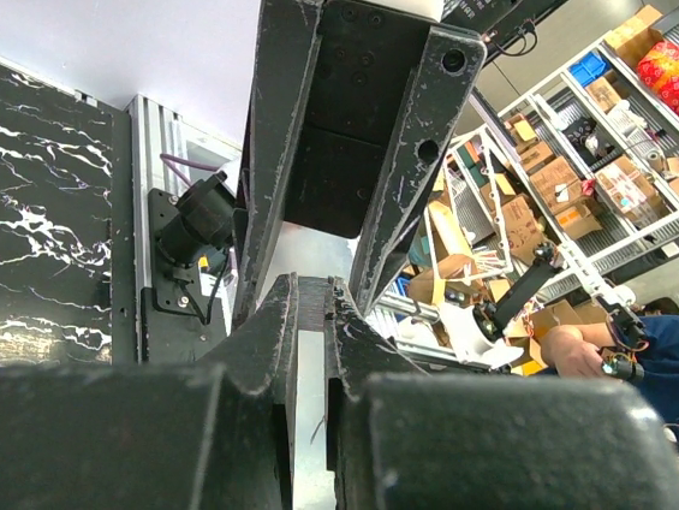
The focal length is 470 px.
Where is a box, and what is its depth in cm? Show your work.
Location: (600, 89)
Endpoints: (593, 81), (613, 106)
Size in the image = sqrt((613 - 593)**2 + (106 - 81)**2) = 32 px
Real size ~ 22.9 cm
Distance from the camera = focal length * real size / size in the image = 470 * 22.9 / 32 = 336.3 cm
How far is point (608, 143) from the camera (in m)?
3.14
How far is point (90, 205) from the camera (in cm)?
60.2
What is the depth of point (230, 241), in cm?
59.3
